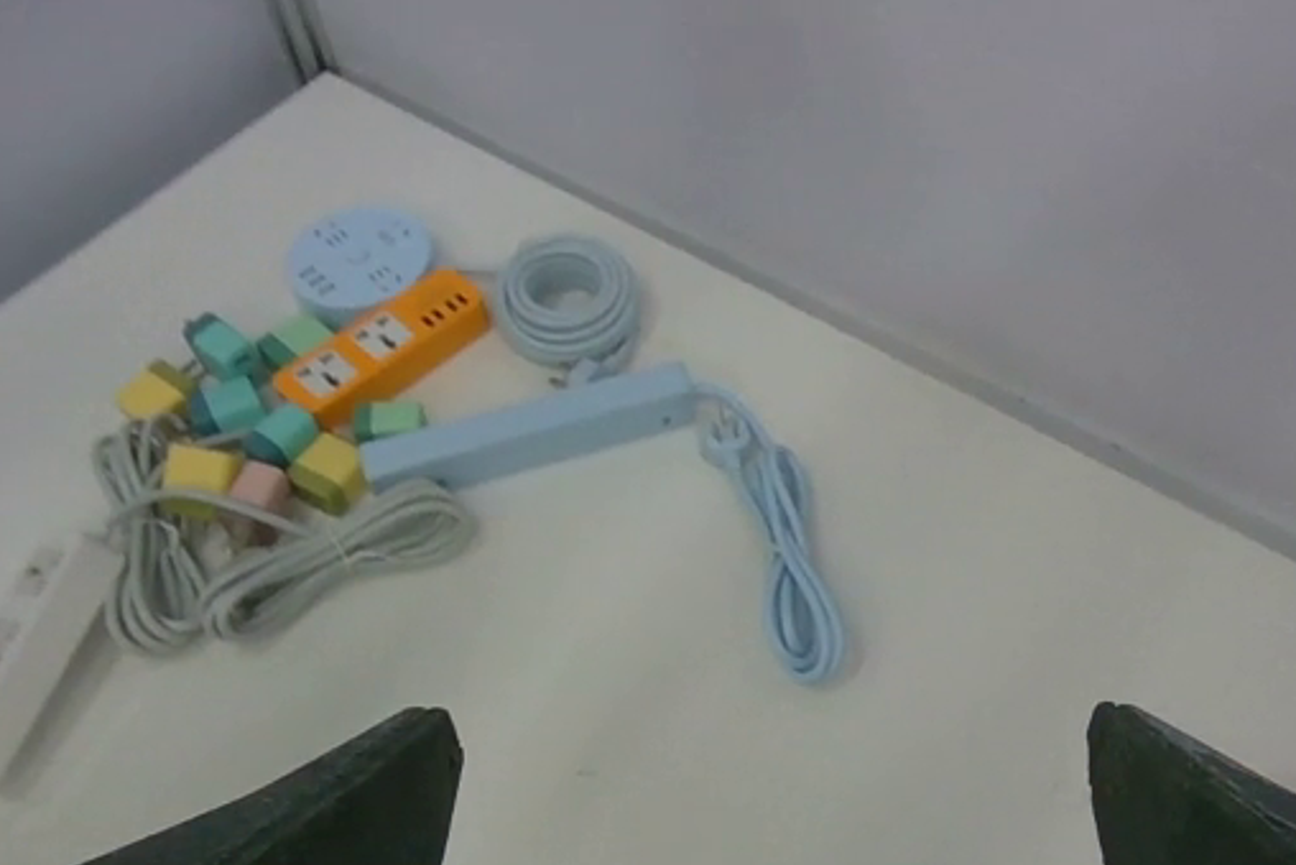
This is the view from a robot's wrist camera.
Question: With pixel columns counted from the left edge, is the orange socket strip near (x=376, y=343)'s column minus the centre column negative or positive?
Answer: Negative.

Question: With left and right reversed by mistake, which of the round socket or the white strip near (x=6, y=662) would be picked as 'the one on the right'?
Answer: The white strip.

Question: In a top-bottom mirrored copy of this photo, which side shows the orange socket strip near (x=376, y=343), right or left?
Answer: Left.

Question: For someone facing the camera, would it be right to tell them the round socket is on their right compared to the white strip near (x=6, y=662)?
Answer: No.

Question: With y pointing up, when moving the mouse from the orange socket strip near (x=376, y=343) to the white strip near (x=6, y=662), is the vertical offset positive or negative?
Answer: Negative.

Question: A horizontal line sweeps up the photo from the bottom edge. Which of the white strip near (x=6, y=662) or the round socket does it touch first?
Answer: The white strip.

